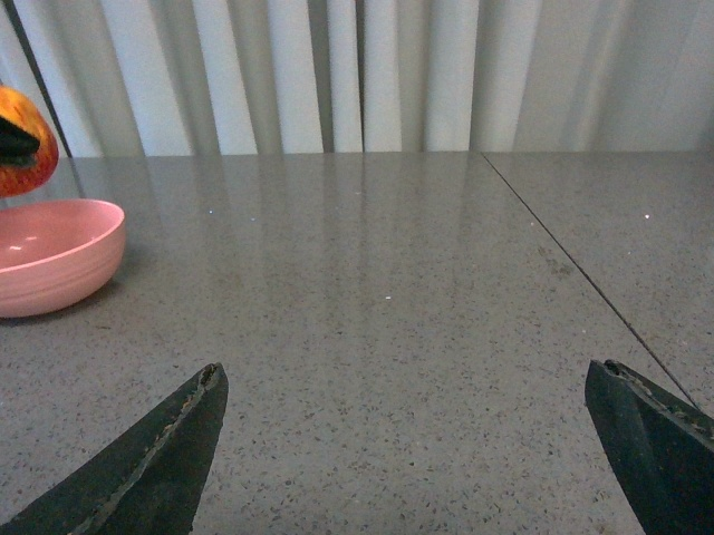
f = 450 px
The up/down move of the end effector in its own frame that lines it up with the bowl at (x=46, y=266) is 2.8 inches down.
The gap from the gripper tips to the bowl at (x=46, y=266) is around 11.2 inches.
